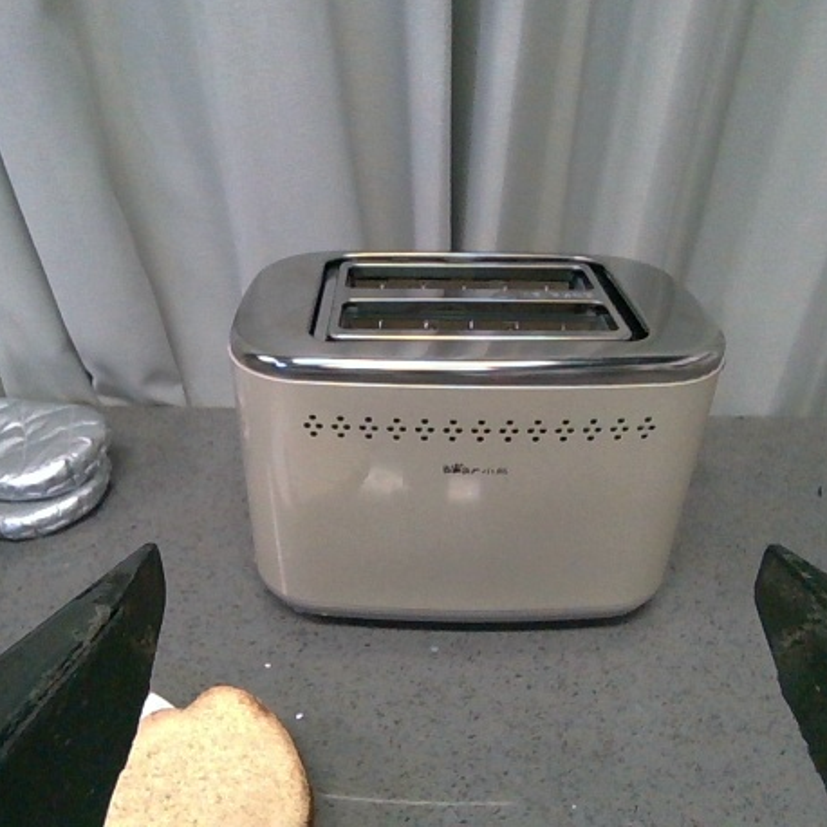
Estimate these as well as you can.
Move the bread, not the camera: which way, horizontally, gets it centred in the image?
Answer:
Right
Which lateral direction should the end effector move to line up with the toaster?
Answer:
Right
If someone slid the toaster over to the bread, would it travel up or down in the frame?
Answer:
Down
